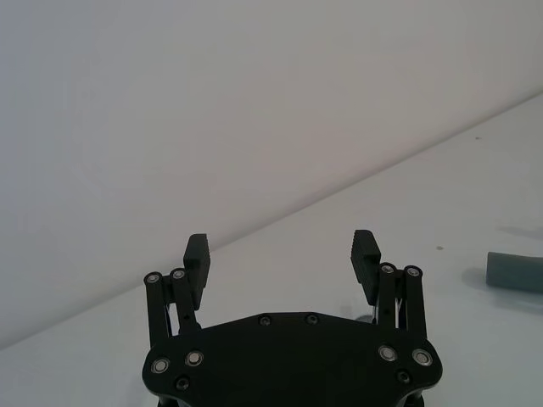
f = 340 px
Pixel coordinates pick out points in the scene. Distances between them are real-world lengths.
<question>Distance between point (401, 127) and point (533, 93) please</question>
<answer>41.9 cm</answer>
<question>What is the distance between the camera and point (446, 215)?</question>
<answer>38.3 cm</answer>
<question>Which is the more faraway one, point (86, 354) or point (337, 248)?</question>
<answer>point (337, 248)</answer>
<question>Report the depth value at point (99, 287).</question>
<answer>33.9 cm</answer>
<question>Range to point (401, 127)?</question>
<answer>51.1 cm</answer>
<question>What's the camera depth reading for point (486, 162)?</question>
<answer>48.0 cm</answer>
